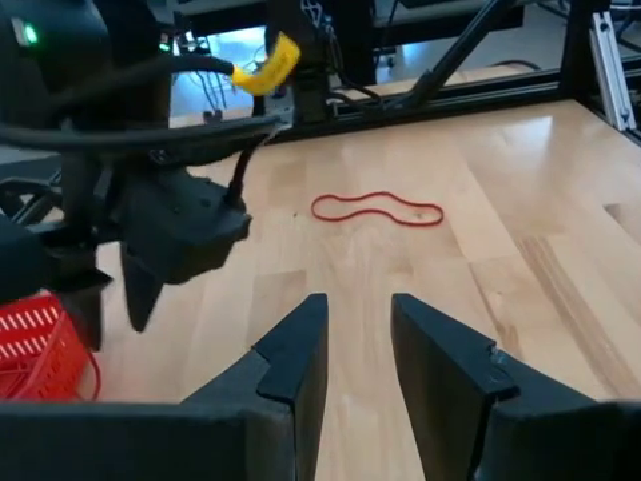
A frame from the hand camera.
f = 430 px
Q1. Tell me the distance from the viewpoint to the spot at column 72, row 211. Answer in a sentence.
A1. From the lens, the spot at column 72, row 211 is about 9.1 in away.

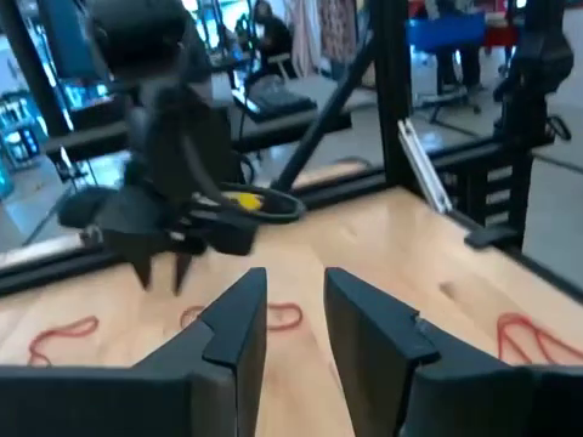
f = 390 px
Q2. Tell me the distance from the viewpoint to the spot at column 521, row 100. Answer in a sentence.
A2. From the lens, the spot at column 521, row 100 is about 26.1 in away.

